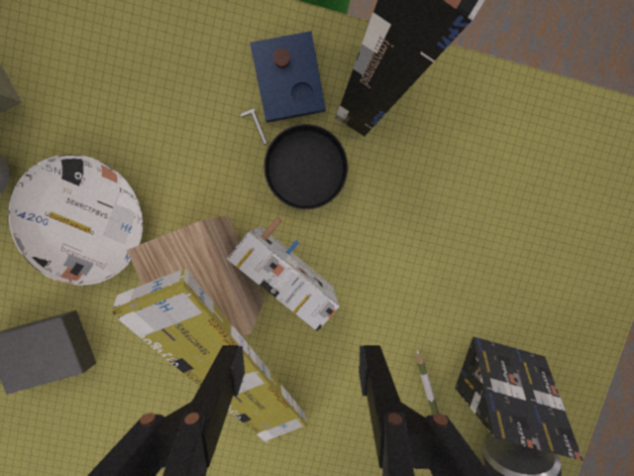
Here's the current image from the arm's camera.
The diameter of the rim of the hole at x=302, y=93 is 2 centimetres.
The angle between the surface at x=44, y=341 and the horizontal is 0 deg.
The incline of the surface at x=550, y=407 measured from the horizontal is 51 deg.
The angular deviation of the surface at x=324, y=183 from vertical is 90 deg.
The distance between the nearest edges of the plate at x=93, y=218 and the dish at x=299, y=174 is 13 centimetres.
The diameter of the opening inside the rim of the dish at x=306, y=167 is 8 centimetres.
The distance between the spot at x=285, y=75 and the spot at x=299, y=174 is 10 centimetres.
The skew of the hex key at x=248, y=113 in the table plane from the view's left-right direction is 68 deg.
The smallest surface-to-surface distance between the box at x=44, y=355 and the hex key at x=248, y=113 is 28 centimetres.
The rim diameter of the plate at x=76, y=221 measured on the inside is 13 centimetres.
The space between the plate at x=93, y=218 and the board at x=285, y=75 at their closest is 15 centimetres.
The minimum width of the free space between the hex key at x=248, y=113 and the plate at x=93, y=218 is 13 centimetres.
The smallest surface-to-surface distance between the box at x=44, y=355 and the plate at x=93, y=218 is 3 centimetres.
